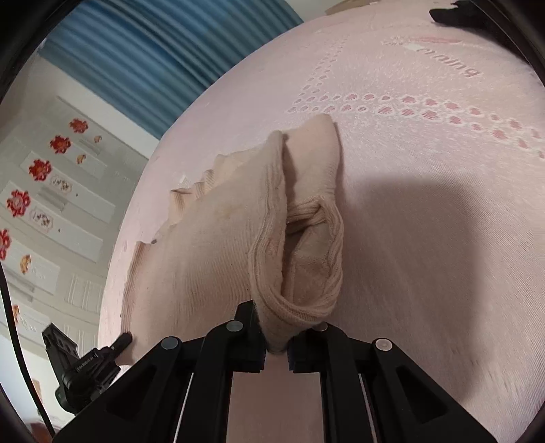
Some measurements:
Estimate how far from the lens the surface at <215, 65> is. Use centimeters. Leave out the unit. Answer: 138.3
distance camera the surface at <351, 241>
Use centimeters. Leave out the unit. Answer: 14.6
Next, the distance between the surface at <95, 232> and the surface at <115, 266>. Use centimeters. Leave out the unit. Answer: 114.2
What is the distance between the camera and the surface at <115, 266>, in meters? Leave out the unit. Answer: 0.618
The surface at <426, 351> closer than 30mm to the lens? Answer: no
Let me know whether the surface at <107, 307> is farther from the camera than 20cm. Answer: yes
